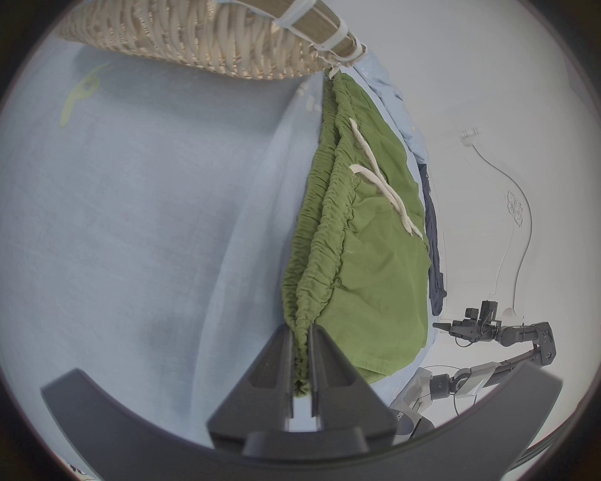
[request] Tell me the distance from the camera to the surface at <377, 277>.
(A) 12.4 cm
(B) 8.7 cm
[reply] A
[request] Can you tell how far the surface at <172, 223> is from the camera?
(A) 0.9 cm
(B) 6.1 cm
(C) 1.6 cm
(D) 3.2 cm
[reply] B
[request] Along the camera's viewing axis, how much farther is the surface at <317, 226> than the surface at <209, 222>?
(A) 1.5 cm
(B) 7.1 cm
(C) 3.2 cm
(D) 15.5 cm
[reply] C
